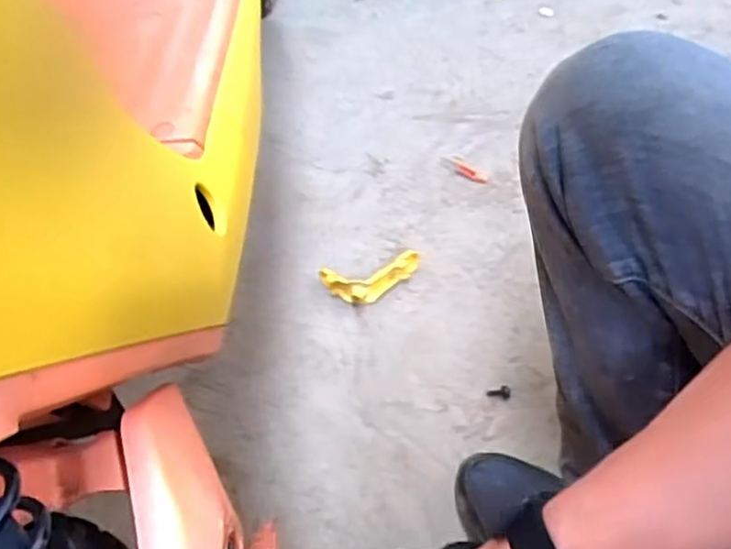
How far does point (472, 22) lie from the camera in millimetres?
1231

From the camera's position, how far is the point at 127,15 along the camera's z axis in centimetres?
76.3

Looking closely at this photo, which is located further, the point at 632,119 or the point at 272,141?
the point at 272,141

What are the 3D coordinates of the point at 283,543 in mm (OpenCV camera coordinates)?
(-79, 260, 676)

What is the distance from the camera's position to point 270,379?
31.58 inches

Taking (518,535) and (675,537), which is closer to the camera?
(675,537)

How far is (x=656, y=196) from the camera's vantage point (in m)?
0.365

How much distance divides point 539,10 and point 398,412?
836mm

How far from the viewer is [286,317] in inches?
33.28

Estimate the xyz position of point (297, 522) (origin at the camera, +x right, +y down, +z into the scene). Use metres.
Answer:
(-0.067, 0.245, 0.691)

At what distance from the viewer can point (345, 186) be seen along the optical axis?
1001 millimetres

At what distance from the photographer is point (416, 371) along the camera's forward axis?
0.788 metres

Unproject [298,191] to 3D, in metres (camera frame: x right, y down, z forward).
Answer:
(-0.095, -0.119, 1.002)

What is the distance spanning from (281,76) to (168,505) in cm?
91.0

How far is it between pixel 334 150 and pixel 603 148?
70.9 cm

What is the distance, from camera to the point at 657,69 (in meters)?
0.365

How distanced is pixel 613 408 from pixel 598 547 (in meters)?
0.143

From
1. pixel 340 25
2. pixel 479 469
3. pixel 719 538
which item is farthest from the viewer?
pixel 340 25

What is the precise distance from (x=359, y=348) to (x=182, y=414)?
13.52 inches

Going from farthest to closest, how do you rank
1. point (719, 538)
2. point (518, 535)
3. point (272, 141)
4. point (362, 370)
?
1. point (272, 141)
2. point (362, 370)
3. point (518, 535)
4. point (719, 538)

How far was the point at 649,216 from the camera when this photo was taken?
1.219ft

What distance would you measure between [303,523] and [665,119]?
0.511 metres
